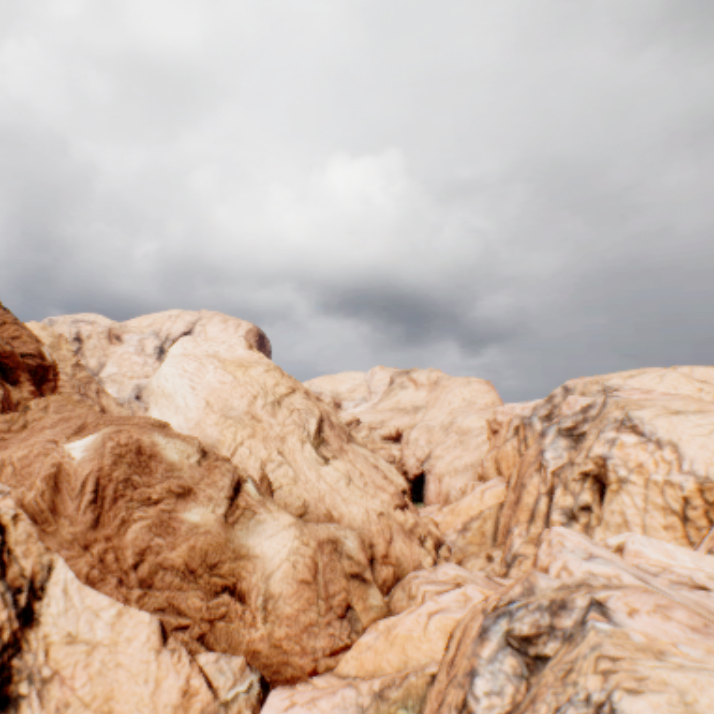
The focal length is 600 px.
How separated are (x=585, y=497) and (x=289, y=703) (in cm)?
2081

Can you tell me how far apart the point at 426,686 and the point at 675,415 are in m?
22.5

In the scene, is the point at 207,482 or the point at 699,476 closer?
the point at 207,482

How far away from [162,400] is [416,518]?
63.6 ft

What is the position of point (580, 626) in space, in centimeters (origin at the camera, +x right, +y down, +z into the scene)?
(555, 684, 1643)

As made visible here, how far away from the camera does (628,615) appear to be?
53.4 ft

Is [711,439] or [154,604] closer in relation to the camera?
[154,604]

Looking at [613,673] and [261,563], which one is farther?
[261,563]

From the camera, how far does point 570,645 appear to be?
16206 mm

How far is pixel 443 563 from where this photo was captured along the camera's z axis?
3991 centimetres

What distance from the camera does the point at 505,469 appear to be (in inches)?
2425

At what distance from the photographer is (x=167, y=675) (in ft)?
81.1

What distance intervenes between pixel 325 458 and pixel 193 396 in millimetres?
9817

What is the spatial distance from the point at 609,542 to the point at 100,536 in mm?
22265

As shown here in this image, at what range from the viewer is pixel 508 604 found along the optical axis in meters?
19.4

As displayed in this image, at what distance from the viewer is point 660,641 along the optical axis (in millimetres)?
15224

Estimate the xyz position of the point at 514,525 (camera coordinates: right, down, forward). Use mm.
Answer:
(10286, 11282, 42511)

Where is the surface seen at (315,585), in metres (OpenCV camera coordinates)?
(-2.16, 10.93, 29.41)

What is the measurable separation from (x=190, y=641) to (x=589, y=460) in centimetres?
2496

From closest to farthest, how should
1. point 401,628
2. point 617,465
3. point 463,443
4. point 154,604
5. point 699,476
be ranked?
point 154,604
point 401,628
point 699,476
point 617,465
point 463,443

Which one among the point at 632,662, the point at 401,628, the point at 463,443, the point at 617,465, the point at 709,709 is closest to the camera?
the point at 709,709

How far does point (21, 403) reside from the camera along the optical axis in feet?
142

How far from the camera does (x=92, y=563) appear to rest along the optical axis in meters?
26.4
